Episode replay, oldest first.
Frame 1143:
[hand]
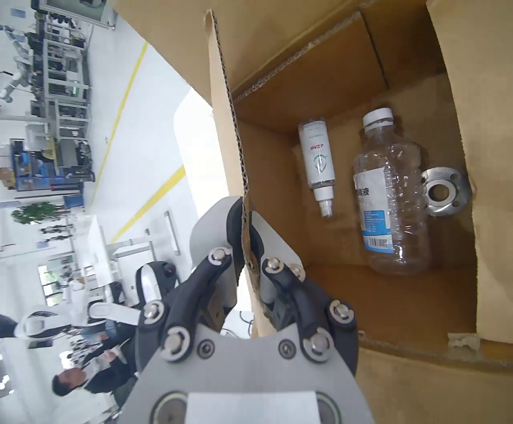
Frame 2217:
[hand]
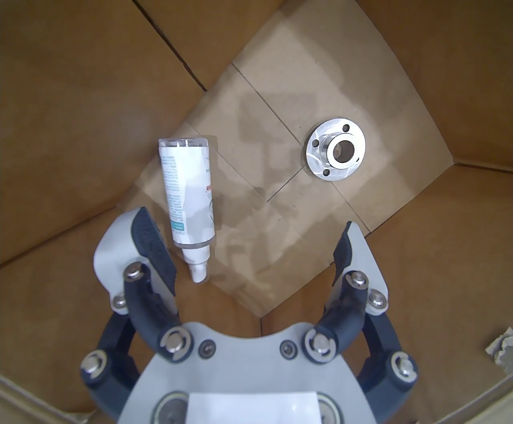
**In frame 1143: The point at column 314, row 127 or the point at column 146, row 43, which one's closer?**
The point at column 314, row 127 is closer to the camera.

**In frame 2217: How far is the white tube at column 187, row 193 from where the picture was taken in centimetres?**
It's about 15.6 centimetres away.

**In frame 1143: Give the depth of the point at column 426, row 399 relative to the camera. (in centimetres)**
That's 10.6 centimetres.

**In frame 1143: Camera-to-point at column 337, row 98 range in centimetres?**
About 20.3 centimetres from the camera.

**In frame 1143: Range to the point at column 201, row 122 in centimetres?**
Close to 48.1 centimetres.

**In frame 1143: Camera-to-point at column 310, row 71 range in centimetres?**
About 16.7 centimetres from the camera.

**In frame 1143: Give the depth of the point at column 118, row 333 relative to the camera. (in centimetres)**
The camera is 180.6 centimetres from the point at column 118, row 333.

